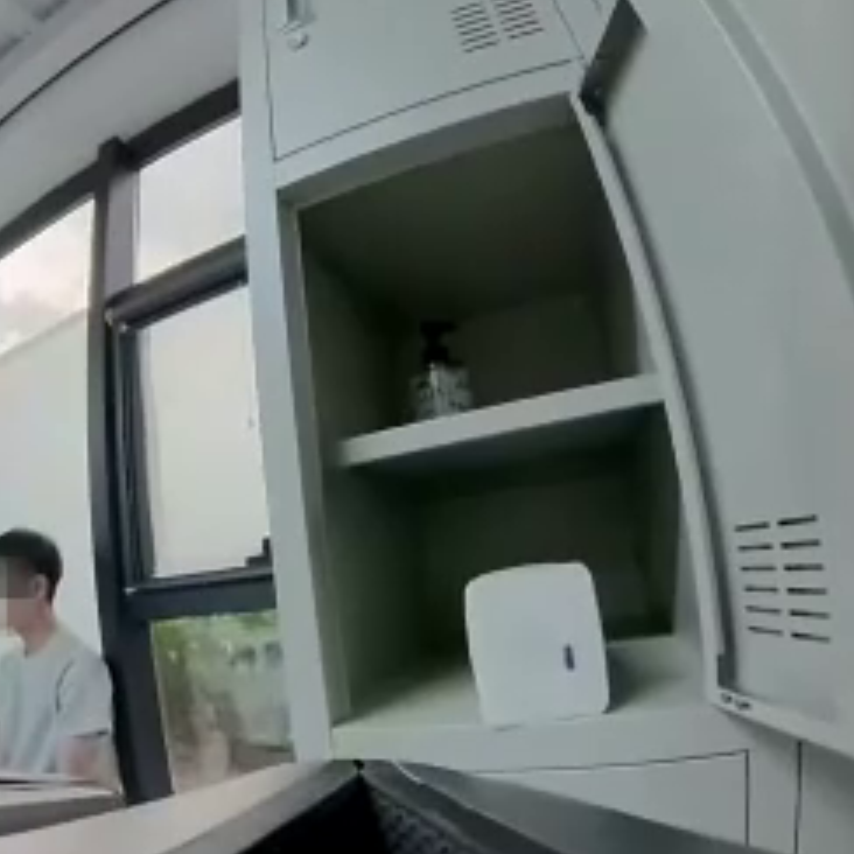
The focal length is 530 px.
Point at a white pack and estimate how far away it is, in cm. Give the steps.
Pixel: (537, 635)
Opposite edges: (469, 657), (603, 634)
Size in pixels = sqrt((603 - 469)^2 + (657 - 634)^2) = 136 px
Physical size ≈ 8.0 cm
Distance = focal length * physical size / size in pixels = 530 * 8.0 / 136 = 31.2 cm
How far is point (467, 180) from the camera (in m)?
0.402
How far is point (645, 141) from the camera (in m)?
0.259
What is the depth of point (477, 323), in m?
0.701
